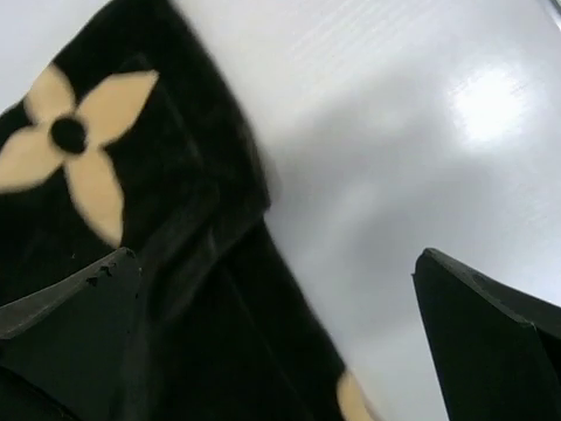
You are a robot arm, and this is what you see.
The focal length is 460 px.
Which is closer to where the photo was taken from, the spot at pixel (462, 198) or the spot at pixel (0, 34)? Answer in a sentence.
Looking at the spot at pixel (462, 198) and the spot at pixel (0, 34), what sits nearer the lens is the spot at pixel (462, 198).

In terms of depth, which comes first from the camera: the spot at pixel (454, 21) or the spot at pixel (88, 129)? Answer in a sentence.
Out of the spot at pixel (454, 21) and the spot at pixel (88, 129), closest to the camera is the spot at pixel (454, 21).

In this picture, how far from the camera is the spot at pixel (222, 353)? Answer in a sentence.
The camera depth at the spot at pixel (222, 353) is 33.0 centimeters.

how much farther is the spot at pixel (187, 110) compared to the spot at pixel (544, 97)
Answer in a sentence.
Relative to the spot at pixel (544, 97), the spot at pixel (187, 110) is further back by 5.8 centimeters.

